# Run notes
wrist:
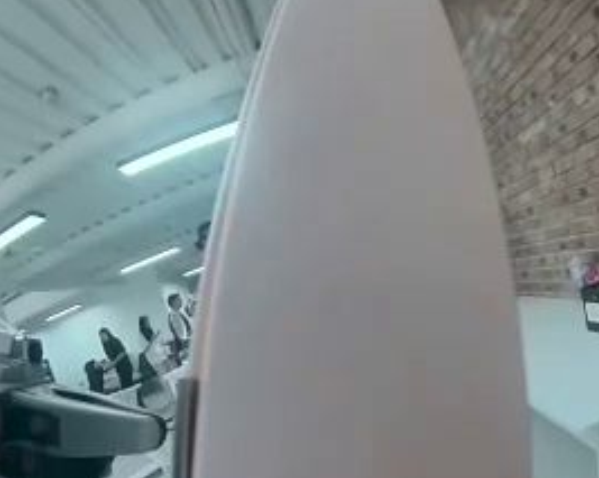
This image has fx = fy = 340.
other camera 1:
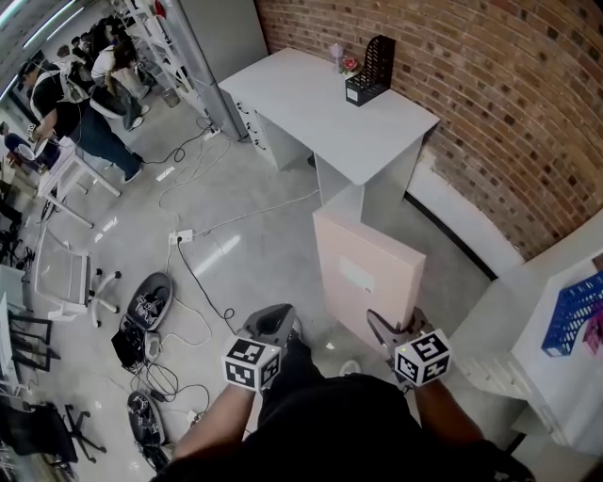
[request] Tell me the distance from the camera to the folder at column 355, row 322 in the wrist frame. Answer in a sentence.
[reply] The camera is separated from the folder at column 355, row 322 in the wrist frame by 6 cm.
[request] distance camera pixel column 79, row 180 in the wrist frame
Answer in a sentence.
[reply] Along the camera's viewing axis, pixel column 79, row 180 in the wrist frame is 314 cm out.
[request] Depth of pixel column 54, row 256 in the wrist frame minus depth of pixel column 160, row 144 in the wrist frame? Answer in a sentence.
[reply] Measured from the camera, pixel column 54, row 256 in the wrist frame sits behind pixel column 160, row 144 in the wrist frame by 158 cm.
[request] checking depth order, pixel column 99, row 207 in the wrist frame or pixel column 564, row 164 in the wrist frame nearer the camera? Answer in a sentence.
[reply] Of pixel column 99, row 207 in the wrist frame and pixel column 564, row 164 in the wrist frame, the shallower in depth is pixel column 564, row 164 in the wrist frame.
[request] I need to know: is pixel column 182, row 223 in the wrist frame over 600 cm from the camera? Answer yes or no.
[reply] no
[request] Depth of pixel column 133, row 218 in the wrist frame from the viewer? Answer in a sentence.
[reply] The range from the camera to pixel column 133, row 218 in the wrist frame is 446 cm.
